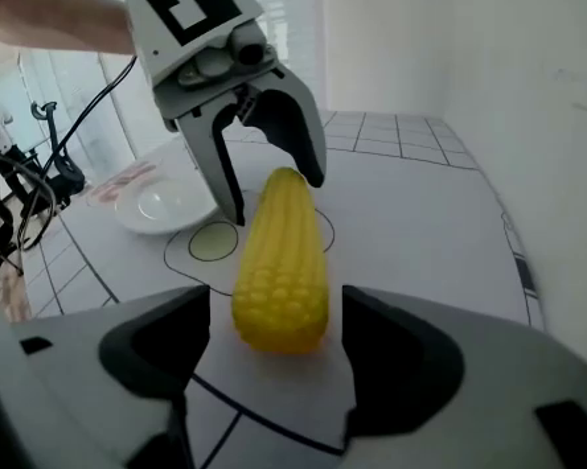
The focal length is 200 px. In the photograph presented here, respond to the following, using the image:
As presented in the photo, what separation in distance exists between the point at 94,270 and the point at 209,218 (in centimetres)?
13.3

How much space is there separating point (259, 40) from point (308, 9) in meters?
0.406

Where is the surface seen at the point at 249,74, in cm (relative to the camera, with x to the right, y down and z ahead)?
(-3.1, -11.8, 11.4)

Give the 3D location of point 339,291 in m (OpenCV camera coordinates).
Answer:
(0.031, 0.039, 0.137)

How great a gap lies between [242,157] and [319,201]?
153 millimetres

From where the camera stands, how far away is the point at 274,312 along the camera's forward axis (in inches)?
3.10

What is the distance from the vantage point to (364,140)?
28.7 cm

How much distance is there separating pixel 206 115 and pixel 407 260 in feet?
0.600

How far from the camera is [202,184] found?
22.6 cm

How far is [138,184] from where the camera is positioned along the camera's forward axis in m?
0.223

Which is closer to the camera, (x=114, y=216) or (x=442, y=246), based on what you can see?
(x=442, y=246)

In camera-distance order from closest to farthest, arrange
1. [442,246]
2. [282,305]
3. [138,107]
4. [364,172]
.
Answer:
[282,305] < [442,246] < [364,172] < [138,107]

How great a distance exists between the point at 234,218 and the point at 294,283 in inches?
3.10

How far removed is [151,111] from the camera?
0.604 m

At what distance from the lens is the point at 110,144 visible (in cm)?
89.0

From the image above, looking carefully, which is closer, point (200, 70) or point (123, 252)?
point (200, 70)

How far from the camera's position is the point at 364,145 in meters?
0.274

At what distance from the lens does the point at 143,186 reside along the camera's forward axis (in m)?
0.225

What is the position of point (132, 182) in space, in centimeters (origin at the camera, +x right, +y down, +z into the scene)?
(-22.8, -6.4, 22.2)

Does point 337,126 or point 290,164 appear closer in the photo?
point 290,164

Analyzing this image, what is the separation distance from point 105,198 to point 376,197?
0.379 meters

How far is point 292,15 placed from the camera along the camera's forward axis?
0.920 feet

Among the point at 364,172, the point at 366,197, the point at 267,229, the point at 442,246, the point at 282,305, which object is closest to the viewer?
the point at 282,305
